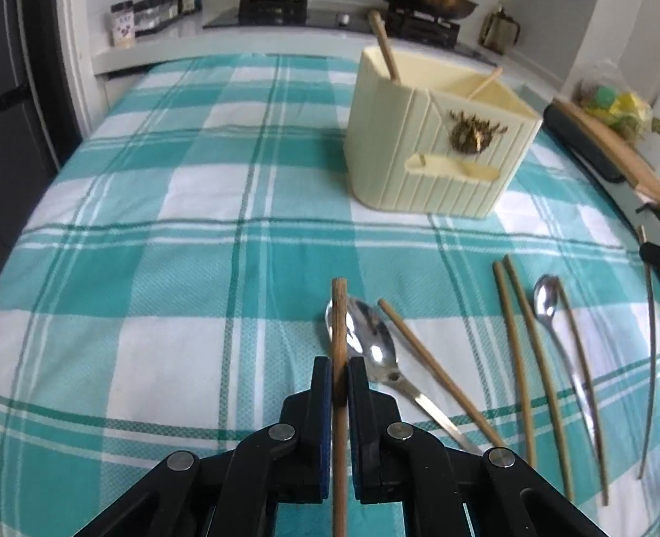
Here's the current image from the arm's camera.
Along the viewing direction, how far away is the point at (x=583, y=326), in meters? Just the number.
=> 0.248
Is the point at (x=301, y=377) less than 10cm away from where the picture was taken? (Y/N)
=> N.
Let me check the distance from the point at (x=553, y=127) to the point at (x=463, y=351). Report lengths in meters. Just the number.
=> 0.625
